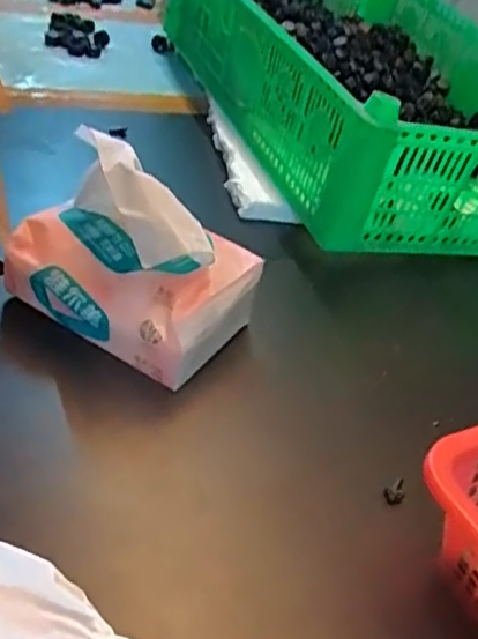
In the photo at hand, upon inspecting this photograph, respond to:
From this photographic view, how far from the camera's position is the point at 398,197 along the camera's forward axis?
1.812ft

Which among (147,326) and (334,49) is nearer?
(147,326)

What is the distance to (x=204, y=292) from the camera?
1.364ft

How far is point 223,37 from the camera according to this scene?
73.7 centimetres

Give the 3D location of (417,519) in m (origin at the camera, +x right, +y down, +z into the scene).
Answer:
(0.098, 0.111, 0.377)

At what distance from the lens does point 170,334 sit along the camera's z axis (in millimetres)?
402

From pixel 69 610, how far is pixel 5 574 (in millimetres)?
27

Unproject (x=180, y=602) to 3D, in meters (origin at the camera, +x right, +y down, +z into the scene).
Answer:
(-0.027, 0.131, 0.306)

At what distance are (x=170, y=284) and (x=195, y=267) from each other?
0.019 m

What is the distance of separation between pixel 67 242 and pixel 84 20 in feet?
1.782

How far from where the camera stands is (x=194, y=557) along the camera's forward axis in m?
0.324

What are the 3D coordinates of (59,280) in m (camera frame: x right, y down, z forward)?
(-0.107, -0.022, 0.418)

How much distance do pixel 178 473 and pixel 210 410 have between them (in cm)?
6.4

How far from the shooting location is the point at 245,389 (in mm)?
451

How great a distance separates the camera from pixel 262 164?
0.670 m

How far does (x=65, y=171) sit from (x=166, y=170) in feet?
0.311

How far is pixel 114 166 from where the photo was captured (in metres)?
0.403

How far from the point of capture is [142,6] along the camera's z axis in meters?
1.013

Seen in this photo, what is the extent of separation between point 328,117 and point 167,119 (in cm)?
21.6
